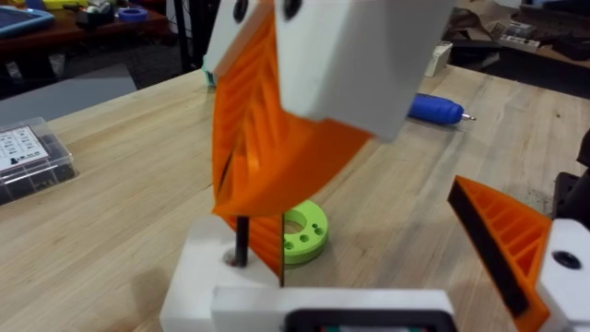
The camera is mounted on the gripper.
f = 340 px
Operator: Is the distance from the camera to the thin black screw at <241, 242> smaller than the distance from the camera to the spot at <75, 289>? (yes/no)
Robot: Yes.
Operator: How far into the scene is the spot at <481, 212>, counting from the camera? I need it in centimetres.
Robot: ~12.3 cm.
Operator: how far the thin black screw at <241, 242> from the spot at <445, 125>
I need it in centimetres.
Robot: ~58.6 cm.
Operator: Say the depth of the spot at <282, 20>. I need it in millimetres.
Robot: ~71 mm.
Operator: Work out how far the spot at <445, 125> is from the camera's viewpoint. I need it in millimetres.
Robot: ~601 mm.
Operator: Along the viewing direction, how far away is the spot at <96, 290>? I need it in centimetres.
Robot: ~31.1 cm.
